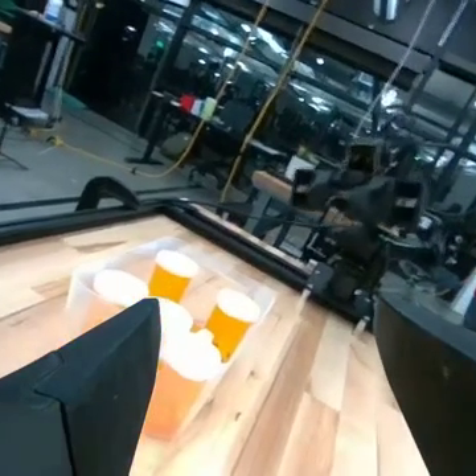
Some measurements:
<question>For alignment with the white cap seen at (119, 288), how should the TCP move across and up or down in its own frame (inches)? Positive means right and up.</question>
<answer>(-4, -4)</answer>
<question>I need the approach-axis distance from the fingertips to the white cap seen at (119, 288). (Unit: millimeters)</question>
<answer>217</answer>
